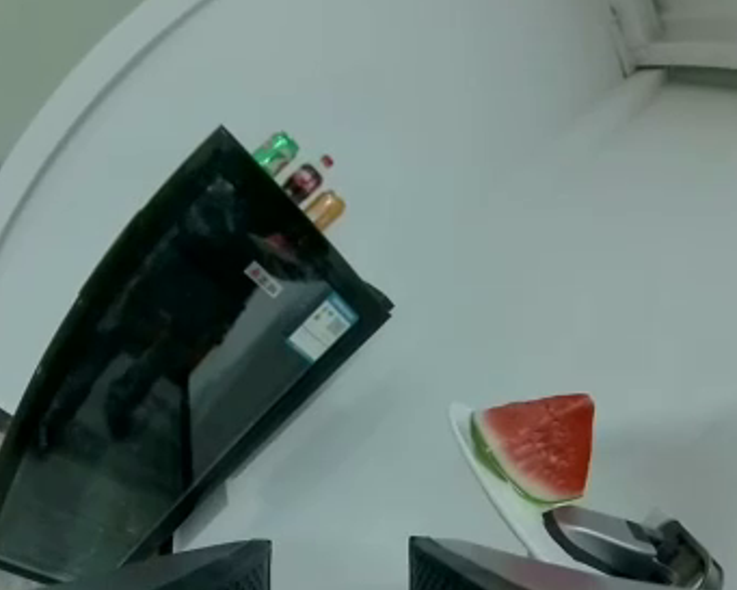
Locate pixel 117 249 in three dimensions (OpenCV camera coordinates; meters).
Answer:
(-0.321, -0.074, 0.367)

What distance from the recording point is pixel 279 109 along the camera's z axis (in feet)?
2.454

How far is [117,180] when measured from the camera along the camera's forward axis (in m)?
0.628

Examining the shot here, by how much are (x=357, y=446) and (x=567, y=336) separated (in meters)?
0.576

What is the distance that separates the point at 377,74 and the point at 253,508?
4.116 feet

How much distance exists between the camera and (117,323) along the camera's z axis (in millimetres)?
392

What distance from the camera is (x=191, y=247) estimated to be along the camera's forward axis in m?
0.415

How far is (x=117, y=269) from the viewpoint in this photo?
372 mm

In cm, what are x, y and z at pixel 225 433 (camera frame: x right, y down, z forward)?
(-25.9, 24.1, 51.5)

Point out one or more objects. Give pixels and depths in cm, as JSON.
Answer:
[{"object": "watermelon", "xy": [545, 446], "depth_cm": 16.5}, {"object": "fridge", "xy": [158, 385], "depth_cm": 44.5}, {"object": "bottle", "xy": [301, 182], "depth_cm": 69.6}]

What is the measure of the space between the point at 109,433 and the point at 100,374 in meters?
0.121

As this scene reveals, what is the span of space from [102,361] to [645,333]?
99.1cm

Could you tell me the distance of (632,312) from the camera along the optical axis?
62.0cm

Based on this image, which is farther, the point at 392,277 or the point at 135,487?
the point at 392,277

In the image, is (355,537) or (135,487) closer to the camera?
(135,487)

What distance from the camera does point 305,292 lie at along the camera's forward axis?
49.6 cm

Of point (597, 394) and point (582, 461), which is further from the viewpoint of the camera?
point (597, 394)

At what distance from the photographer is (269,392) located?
52.5cm
